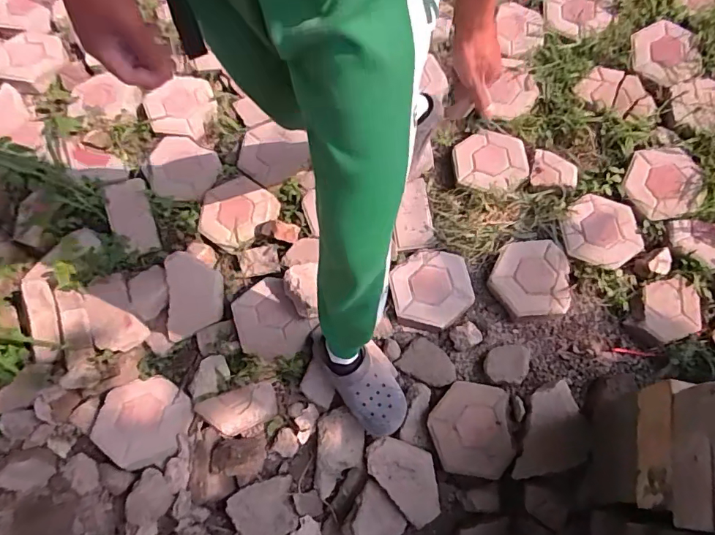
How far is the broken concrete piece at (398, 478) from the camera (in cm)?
99.5
